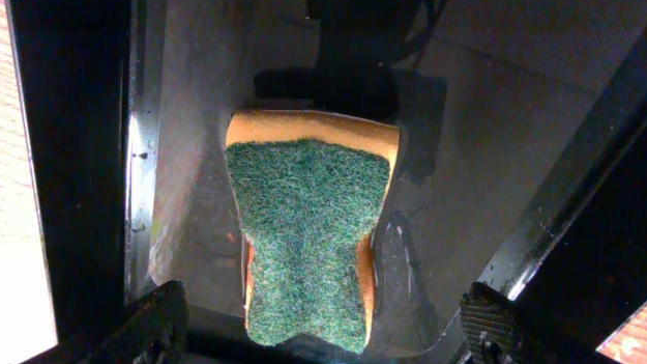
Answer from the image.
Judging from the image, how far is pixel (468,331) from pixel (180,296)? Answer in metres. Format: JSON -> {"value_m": 0.081}
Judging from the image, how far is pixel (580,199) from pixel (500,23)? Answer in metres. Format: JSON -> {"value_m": 0.082}
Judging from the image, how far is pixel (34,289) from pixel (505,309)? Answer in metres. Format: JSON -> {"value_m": 0.222}
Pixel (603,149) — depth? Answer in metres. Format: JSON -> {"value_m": 0.127}
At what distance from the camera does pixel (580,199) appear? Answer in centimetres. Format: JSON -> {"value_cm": 13.8}
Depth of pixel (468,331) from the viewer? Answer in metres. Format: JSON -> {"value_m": 0.093}
